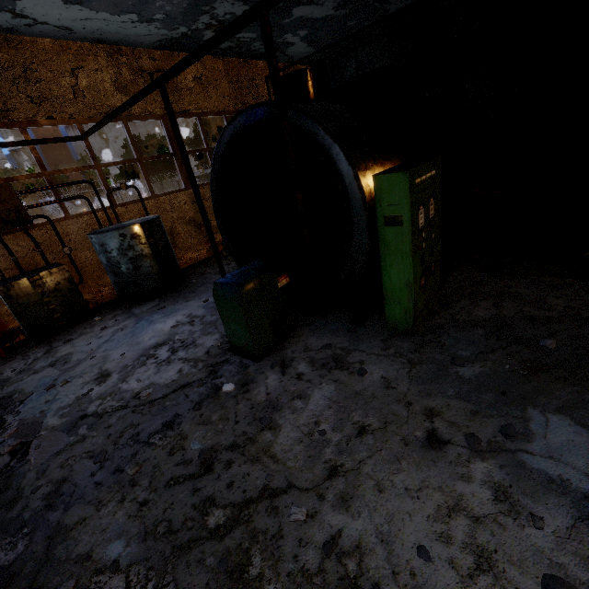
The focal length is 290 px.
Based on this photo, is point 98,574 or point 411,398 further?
point 411,398

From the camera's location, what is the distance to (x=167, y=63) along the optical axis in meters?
9.91

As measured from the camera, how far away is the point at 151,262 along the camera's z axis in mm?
8398

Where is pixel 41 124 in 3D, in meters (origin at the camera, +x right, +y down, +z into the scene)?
(-6.66, -4.48, 7.77)

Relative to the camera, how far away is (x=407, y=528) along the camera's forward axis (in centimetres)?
240

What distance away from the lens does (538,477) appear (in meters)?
2.54

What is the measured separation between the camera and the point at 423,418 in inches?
129

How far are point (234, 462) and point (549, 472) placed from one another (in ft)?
9.81

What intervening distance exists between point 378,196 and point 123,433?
4.73 metres

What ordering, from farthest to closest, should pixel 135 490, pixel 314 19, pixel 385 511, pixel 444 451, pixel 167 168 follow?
pixel 167 168 → pixel 314 19 → pixel 135 490 → pixel 444 451 → pixel 385 511

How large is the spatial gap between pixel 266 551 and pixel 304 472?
2.36 ft

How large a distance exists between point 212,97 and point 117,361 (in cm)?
1041

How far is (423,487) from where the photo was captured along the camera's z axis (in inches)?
104

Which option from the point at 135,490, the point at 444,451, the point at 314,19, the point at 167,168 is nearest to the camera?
the point at 444,451

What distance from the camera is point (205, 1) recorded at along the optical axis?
757 centimetres

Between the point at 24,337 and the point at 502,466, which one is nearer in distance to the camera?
the point at 502,466

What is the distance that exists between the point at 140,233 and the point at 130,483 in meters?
6.55

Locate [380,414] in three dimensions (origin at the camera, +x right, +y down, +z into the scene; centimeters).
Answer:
(101, 141, 345)

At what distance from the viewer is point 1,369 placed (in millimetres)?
6570

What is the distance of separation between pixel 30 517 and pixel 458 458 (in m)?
4.51

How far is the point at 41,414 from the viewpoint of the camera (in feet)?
15.6

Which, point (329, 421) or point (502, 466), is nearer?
point (502, 466)

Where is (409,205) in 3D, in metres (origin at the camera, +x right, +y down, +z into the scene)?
(1.47, -1.14, 3.77)
